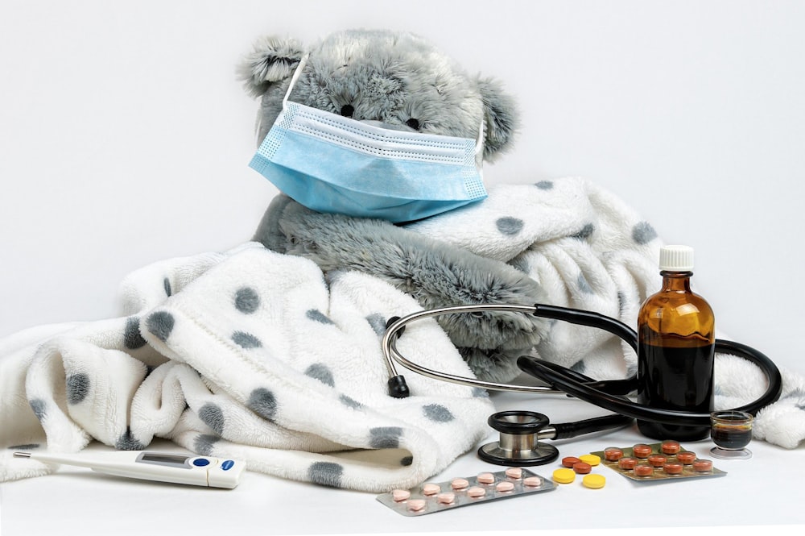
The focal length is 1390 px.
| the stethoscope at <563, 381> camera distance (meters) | 0.920 |
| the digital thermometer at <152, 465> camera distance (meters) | 0.864 |
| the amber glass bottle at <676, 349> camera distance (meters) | 0.920 |
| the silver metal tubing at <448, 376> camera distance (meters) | 0.954 |
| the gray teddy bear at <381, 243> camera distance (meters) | 1.048 |
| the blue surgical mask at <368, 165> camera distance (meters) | 1.059 |
